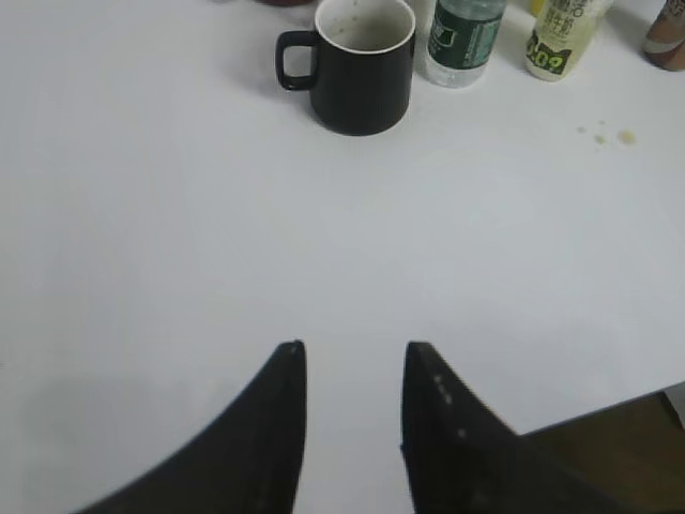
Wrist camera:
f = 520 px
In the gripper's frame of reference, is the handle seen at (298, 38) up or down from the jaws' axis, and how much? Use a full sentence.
The TCP, moving up or down in the tool frame to center on the handle seen at (298, 38), needs to go 7.4 cm up.
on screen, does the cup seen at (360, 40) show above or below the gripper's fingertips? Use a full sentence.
In the picture, the cup seen at (360, 40) is above the gripper's fingertips.
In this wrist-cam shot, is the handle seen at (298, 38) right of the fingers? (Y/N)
N
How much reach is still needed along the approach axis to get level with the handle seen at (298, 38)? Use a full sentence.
The handle seen at (298, 38) lies ahead of the gripper tips, along the gripper axis, by 34.8 cm.
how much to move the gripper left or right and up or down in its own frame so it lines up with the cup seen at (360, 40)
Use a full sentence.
The alignment correction needed for the cup seen at (360, 40) in gripper coordinates is 1.0 cm right and 7.2 cm up.
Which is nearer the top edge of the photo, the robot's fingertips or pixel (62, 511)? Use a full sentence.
The robot's fingertips are nearer the top of the photo than pixel (62, 511).
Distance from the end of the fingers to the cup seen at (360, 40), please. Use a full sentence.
Right now, the cup seen at (360, 40) is 39.1 cm from the gripper tips.
